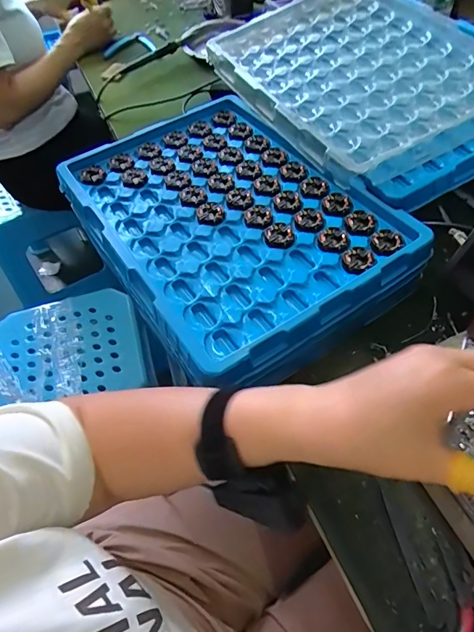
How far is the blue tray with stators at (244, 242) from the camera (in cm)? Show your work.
Endpoints: (156, 124), (314, 360)
True size ≈ 32.7 cm
Size in the image = √((314 - 156)² + (360 - 124)²) = 284 px
Focal length ≈ 420 px
Depth = focal length × true size / size in the image = 420 × 32.7 / 284 = 48.4 cm
